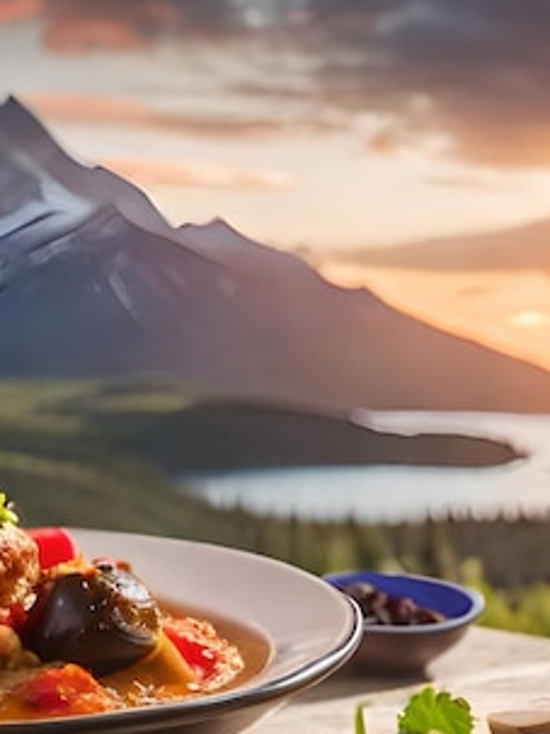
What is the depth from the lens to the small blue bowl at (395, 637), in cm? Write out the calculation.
Opposite edges: (331, 585), (483, 597)
Actual size parallel to the image plane ≈ 5.8 cm
Apparent size = √((483 − 331)² + (597 − 585)²) = 152 px
Focal length ≈ 1790 px
Depth = focal length × actual size ÷ apparent size = 1790 × 5.8 ÷ 152 = 68.3 cm
